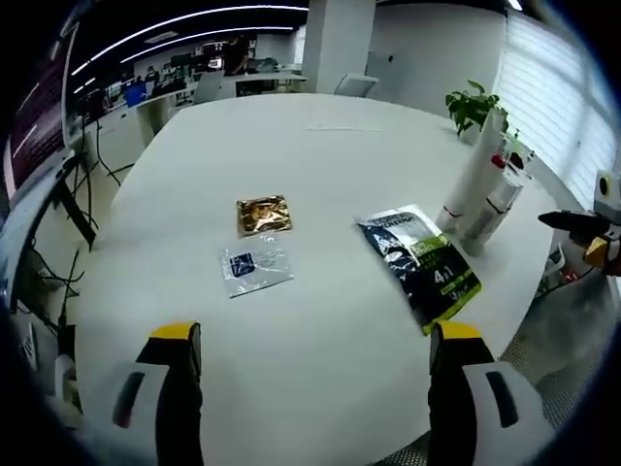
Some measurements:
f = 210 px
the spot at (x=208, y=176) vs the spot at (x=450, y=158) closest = spot at (x=208, y=176)
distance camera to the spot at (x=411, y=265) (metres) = 0.209
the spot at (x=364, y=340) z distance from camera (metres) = 0.156
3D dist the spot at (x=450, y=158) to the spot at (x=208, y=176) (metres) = 0.632
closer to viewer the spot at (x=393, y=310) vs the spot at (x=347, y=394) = spot at (x=347, y=394)
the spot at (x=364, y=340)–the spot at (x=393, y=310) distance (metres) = 0.043
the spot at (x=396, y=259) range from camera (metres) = 0.213
